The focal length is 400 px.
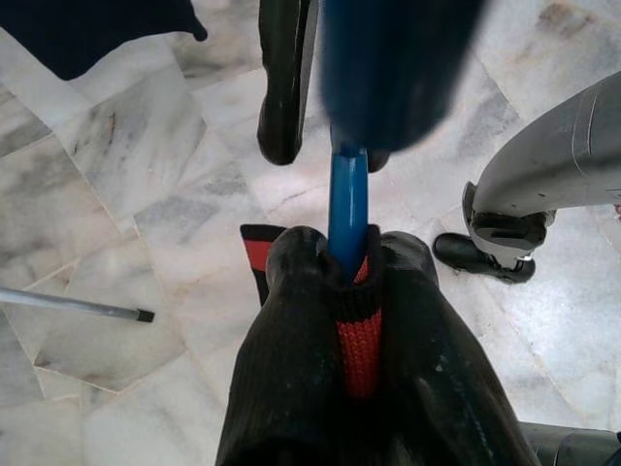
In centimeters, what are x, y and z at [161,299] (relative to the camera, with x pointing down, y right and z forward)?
(14.7, -33.4, 84.4)

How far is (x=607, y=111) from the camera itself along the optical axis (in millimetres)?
255

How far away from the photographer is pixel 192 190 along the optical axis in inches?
35.29

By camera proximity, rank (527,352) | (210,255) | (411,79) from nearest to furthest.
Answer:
(411,79)
(527,352)
(210,255)

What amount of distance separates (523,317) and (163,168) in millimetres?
838

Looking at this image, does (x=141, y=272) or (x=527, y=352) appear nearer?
(x=527, y=352)

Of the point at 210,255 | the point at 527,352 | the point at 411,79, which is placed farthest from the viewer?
the point at 210,255

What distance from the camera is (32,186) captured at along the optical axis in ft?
3.102

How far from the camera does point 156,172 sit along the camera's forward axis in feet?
3.007

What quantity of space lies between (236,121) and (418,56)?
2.909 feet

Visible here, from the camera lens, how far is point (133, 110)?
96.0cm

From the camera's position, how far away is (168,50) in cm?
99.0

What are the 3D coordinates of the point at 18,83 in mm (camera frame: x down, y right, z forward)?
(-382, -770, 1007)

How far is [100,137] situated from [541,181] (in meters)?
0.973

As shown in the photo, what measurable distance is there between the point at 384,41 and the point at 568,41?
1.075 m

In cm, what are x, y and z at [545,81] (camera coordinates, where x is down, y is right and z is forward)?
(-34.4, 52.5, 89.0)

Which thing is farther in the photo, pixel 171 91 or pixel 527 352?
pixel 171 91

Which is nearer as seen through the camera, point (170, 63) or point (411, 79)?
point (411, 79)

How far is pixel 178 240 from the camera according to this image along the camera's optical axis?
87.1 cm

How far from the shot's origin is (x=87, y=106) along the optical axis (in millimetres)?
974

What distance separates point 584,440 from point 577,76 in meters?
0.883

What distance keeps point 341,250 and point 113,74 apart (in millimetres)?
1120

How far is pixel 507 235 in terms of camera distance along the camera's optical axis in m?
0.429
